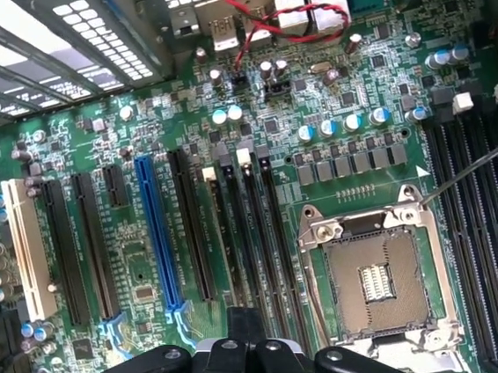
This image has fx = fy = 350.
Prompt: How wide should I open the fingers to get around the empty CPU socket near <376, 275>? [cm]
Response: ~4.8 centimetres

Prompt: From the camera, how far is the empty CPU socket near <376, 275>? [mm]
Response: ~196 millimetres

